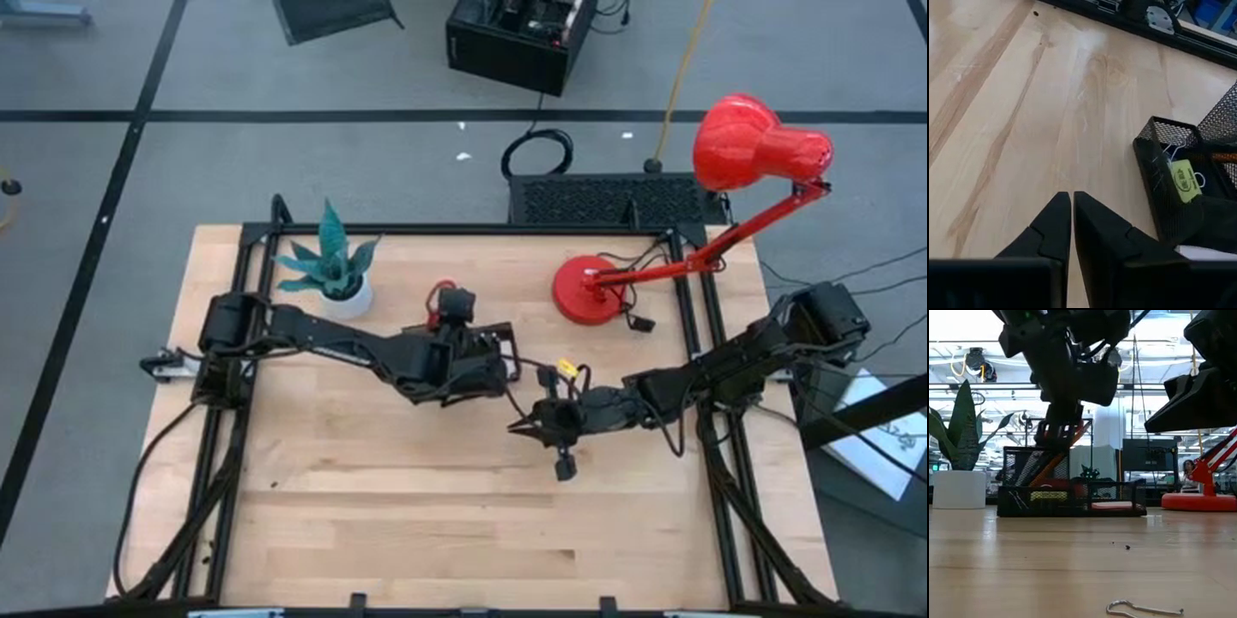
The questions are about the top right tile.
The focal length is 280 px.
Along the optical axis, what's the offset from the point at (1035, 177) to the point at (1193, 90)? A rough figure will do. -> About 21 cm.
Along the optical axis, what's the offset from the point at (1050, 251) to the point at (1205, 223)? A rough figure will do. -> About 15 cm.
Along the optical axis, what's the offset from the point at (990, 61) to the point at (997, 27)? A rough figure will do. -> About 6 cm.
